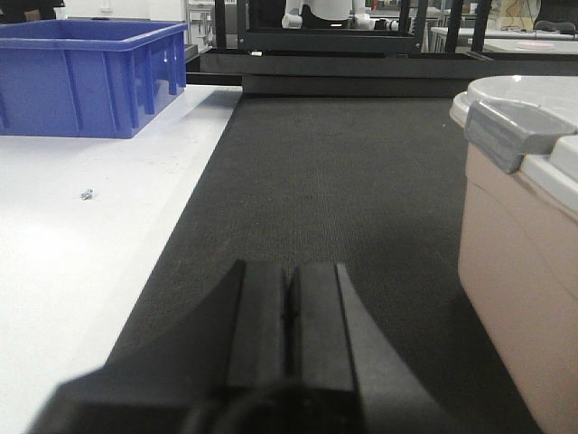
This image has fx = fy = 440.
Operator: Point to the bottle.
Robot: Not in frame.
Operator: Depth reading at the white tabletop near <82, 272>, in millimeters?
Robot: Approximately 397 millimetres.
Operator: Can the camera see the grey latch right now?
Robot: Yes.
